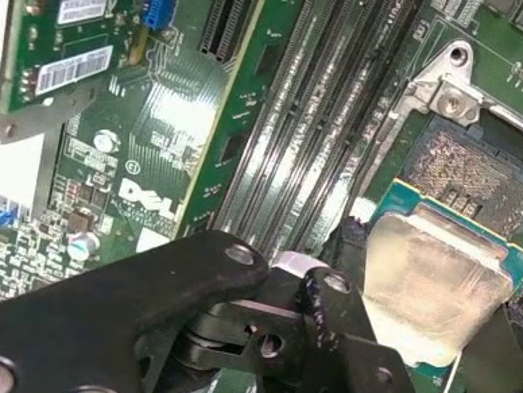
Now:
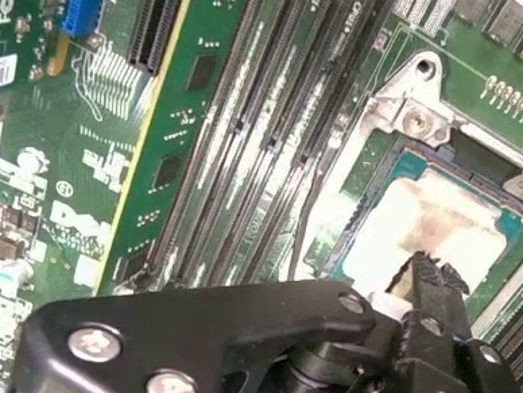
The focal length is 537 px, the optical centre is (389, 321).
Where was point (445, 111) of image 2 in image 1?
[475, 93]
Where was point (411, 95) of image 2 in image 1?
[446, 79]
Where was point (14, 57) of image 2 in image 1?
[111, 47]
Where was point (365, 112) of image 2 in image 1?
[405, 95]
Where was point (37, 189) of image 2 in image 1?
[108, 168]
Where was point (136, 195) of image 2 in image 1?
[207, 168]
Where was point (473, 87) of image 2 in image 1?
[501, 71]
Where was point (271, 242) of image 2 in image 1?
[317, 214]
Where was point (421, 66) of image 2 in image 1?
[454, 54]
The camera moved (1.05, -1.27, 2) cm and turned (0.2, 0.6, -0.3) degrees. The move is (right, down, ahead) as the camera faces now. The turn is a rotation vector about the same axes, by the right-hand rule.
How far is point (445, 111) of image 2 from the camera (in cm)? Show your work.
Same point in image 1: (475, 93)
Lens distortion: small
Corrected for the turn = (475, 93) rotated by (-0.2, -0.6, 0.3) degrees = (470, 96)
Disparity in x = 470 - 445 = 25 px
Pixels from centre = 470 - 389 = 81 px
Depth = (focal length × move right - pixels from centre × move ahead) / disparity = (537 × 1.05 - 81 × 2) / 25 = (563.85 - 162) / 25 = 401.85 / 25 = 16.1 cm
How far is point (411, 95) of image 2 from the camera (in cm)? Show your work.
Same point in image 1: (446, 79)
Lens distortion: small
Corrected for the turn = (446, 79) rotated by (-0.2, -0.6, 0.3) degrees = (441, 82)
Disparity in x = 441 - 411 = 30 px
Pixels from centre = 441 - 389 = 52 px
Depth = (focal length × move right - pixels from centre × move ahead) / disparity = (537 × 1.05 - 52 × 2) / 30 = (563.85 - 104) / 30 = 459.85 / 30 = 15.3 cm
